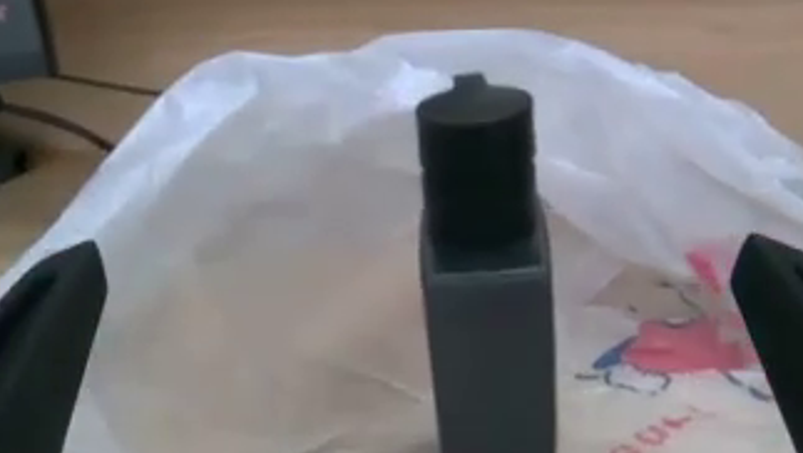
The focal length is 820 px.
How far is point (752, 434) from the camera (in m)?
0.29
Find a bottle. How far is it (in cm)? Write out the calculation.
Position in the image: (481, 349)
Opposite edges: (426, 317), (552, 309)
Apparent size = sqrt((552 - 426)**2 + (317 - 309)**2) = 126 px
True size ~ 3.3 cm
Distance from the camera = focal length * true size / apparent size = 820 * 3.3 / 126 = 21.5 cm
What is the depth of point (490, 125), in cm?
20.1
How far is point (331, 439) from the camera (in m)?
0.31
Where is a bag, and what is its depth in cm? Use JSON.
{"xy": [244, 299], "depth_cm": 29.7}
